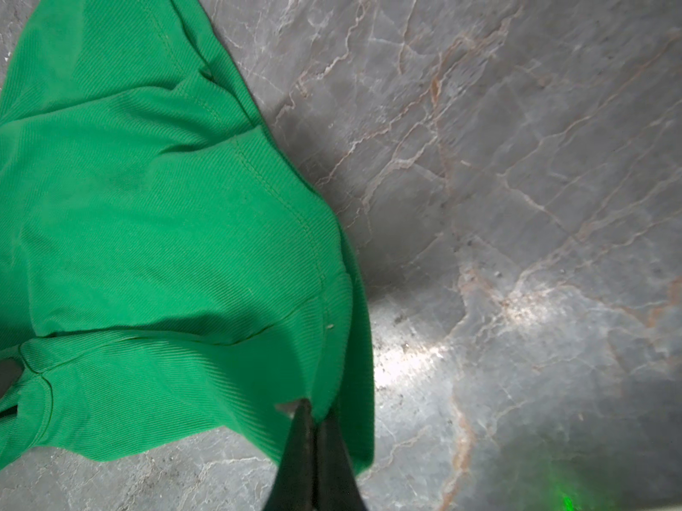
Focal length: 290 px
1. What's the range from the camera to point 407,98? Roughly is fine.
about 13 centimetres
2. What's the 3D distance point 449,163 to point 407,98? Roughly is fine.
about 3 centimetres
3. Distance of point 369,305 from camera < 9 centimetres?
no
